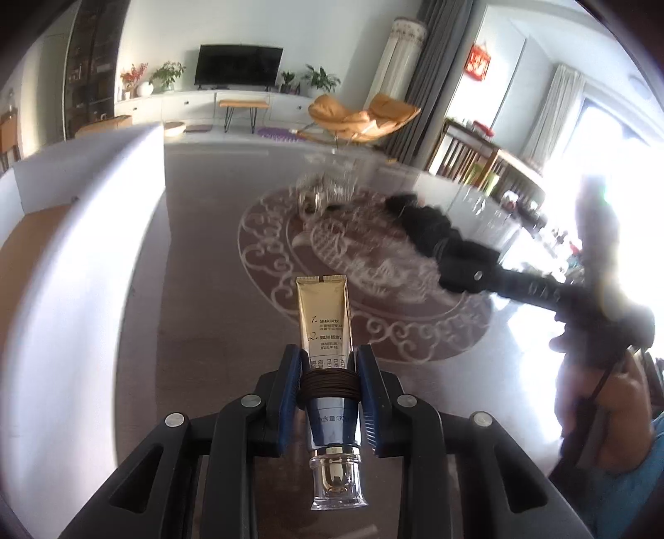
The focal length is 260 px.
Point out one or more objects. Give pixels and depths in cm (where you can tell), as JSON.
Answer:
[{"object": "gold cosmetic tube", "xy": [326, 315], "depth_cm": 14.0}, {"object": "brown hair tie", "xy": [330, 386]}]

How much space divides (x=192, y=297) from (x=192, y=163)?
31.6cm

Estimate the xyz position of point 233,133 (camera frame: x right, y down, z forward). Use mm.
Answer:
(-923, -1541, 2103)

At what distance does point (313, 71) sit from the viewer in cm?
215.1

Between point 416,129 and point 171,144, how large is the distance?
8.848 feet

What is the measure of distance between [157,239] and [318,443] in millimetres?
266

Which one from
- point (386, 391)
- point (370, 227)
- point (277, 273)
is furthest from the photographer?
point (370, 227)

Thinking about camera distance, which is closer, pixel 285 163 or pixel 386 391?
pixel 386 391

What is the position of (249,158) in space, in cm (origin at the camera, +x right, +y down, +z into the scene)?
(-14.7, -24.9, 43.4)

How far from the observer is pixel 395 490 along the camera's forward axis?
13.8 centimetres

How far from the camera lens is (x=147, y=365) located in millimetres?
154

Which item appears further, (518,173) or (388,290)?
(518,173)

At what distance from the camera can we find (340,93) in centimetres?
242.5

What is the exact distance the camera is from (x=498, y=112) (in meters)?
2.06

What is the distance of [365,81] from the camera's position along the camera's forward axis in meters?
2.35

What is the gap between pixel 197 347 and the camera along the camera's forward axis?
17.8 centimetres

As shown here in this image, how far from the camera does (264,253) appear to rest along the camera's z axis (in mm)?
267

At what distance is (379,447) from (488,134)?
126.19 inches
